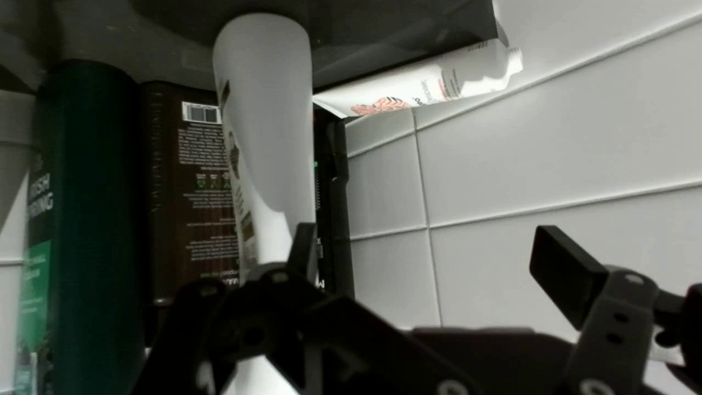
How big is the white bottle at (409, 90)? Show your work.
Physical size ≈ 13.0 cm
Opposite edges: (334, 114), (521, 57)
Size in pixels = √((521 - 334)² + (114 - 57)²) = 195 px
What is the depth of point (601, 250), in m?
0.21
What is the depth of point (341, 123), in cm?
32.7
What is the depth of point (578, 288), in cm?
13.0
